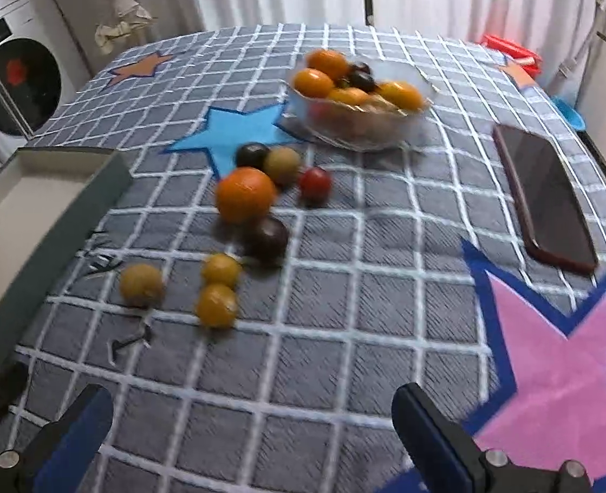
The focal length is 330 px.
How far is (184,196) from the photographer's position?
241 millimetres

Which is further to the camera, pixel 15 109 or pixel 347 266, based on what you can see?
pixel 15 109

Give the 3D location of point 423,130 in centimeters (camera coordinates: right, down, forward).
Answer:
(11.2, -10.6, 27.8)

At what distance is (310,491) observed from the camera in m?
0.12

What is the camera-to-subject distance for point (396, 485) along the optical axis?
0.12 m

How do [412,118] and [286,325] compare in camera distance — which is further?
[412,118]

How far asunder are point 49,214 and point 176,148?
13.8 centimetres

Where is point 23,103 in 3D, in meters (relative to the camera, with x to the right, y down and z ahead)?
(-1.183, -0.706, 0.991)

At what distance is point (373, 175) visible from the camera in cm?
24.0

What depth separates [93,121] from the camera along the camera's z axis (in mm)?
353

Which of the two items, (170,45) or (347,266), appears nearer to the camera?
(347,266)

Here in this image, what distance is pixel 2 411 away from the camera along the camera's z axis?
8.6cm

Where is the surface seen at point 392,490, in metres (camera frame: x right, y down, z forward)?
(0.047, 0.109, 0.120)

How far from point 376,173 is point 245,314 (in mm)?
141

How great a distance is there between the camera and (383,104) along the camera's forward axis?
221 millimetres

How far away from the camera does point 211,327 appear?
175mm

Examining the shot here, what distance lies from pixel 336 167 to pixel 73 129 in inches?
14.09

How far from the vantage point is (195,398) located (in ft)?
0.49

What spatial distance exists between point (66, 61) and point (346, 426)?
2.19 meters

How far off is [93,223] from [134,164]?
2.93 inches

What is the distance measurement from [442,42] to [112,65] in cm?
59.6

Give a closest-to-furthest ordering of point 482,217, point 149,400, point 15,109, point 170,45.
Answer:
point 149,400
point 482,217
point 170,45
point 15,109

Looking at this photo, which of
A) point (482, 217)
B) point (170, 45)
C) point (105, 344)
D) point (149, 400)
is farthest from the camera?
point (170, 45)
